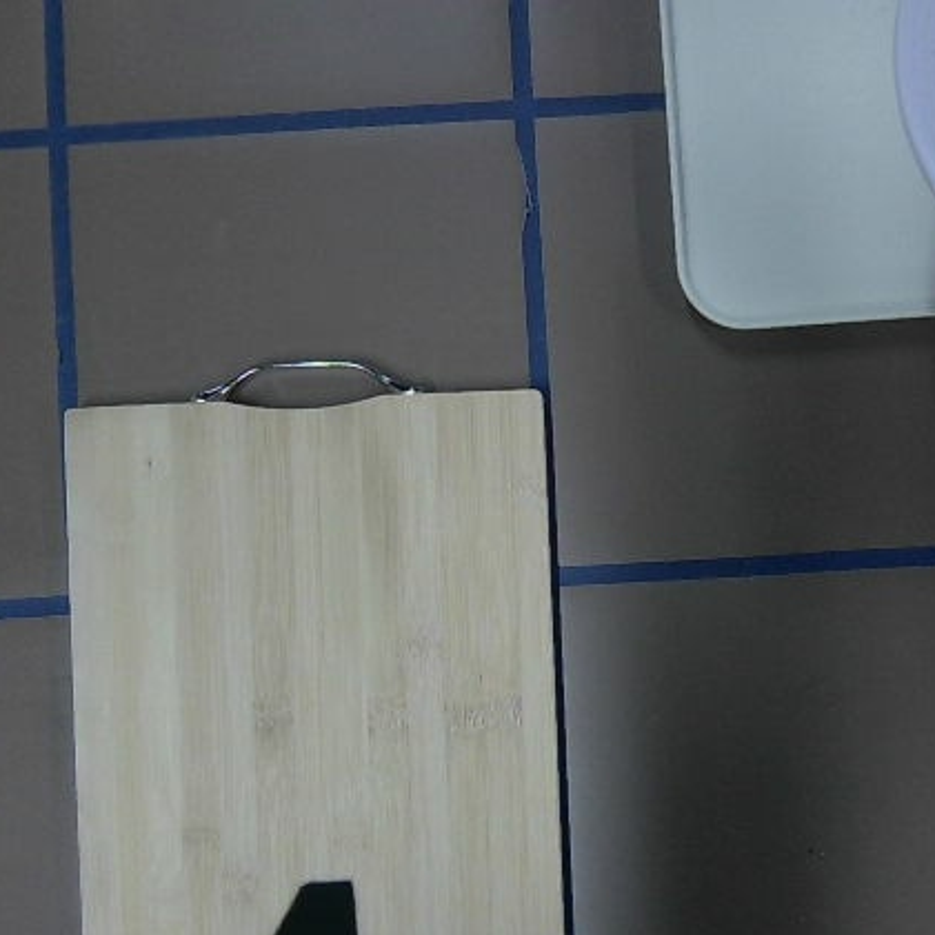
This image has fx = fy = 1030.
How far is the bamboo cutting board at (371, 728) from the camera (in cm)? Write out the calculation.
Physical size ≈ 24.4 cm
Edge pixels: (75, 740), (554, 722)
Apparent size = √((554 - 75)² + (740 - 722)²) = 479 px
Distance = focal length · physical size / apparent size = 1030 · 24.4 / 479 = 52.5 cm
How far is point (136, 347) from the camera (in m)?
0.53
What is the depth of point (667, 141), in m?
0.52
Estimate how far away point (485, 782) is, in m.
0.52
